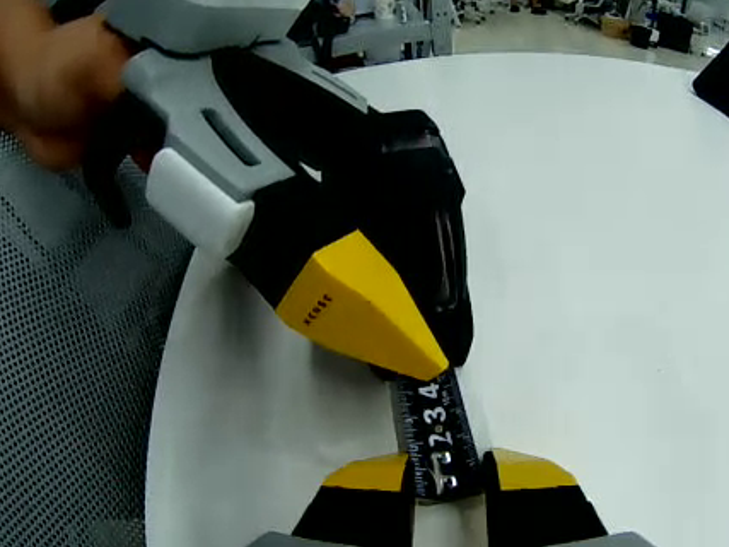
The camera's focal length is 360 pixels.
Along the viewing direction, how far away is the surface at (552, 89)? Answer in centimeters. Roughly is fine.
about 30 centimeters

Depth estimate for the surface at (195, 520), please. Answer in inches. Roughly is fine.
about 5 inches

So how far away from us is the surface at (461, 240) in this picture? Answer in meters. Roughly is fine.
about 0.11 meters

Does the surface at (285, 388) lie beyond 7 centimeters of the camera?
yes

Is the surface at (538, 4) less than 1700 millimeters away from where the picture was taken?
no

